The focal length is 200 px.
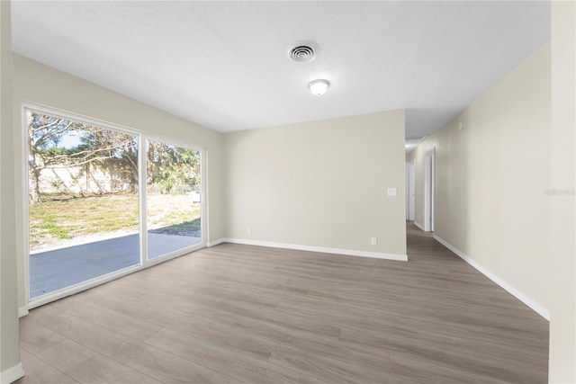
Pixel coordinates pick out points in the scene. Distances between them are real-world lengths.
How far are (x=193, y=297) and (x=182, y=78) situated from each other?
257cm

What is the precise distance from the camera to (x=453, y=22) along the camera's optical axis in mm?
1568

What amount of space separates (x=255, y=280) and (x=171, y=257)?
1.87 m

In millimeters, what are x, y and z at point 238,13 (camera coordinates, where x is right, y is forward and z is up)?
(-368, 1502, 1338)

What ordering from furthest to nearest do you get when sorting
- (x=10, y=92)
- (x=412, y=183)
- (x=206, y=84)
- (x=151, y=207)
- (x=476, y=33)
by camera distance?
(x=412, y=183) → (x=151, y=207) → (x=206, y=84) → (x=476, y=33) → (x=10, y=92)

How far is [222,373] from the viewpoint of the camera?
1.33 m

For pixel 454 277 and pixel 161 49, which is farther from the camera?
pixel 454 277

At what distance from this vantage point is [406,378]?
50.3 inches

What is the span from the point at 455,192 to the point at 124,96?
5.62 metres

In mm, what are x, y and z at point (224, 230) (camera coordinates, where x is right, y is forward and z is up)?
(-1520, 4793, -927)

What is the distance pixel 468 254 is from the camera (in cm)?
326

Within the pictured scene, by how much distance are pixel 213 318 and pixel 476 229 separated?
12.4ft

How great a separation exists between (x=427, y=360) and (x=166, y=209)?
4.00 meters

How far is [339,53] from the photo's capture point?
6.38 ft

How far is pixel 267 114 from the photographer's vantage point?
360 centimetres

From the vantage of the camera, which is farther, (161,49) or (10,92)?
(161,49)

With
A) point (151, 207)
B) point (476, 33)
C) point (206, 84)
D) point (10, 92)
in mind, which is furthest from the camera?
point (151, 207)

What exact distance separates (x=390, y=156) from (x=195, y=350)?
11.8ft

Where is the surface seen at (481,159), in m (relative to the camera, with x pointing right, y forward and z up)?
(2.76, 2.85, 0.46)

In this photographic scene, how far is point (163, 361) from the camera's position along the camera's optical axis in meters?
1.42

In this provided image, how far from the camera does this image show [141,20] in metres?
1.56

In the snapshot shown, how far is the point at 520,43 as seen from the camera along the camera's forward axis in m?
1.81

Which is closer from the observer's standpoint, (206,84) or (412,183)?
(206,84)
